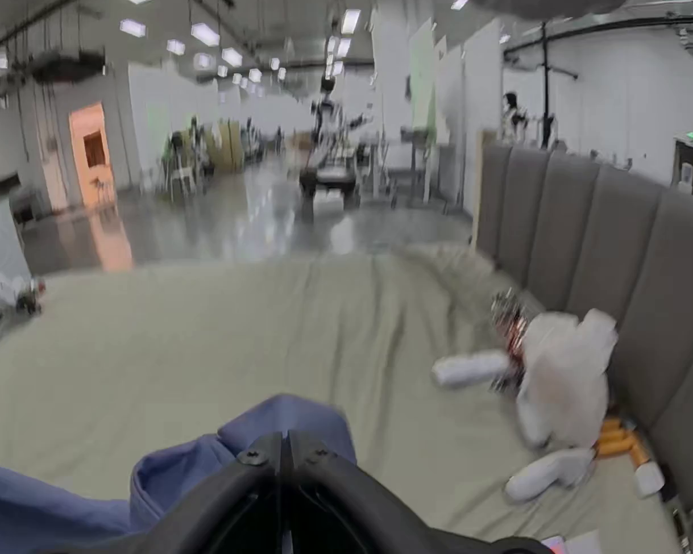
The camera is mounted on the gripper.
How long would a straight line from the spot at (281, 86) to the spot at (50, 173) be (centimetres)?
573.3 cm
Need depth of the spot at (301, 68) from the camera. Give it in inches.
249.6 in
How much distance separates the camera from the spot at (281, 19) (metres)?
5.869 m
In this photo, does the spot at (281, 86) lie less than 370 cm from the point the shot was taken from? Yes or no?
no
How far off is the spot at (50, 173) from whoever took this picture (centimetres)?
495.4 cm
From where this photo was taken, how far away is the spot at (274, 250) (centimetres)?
248.1 cm
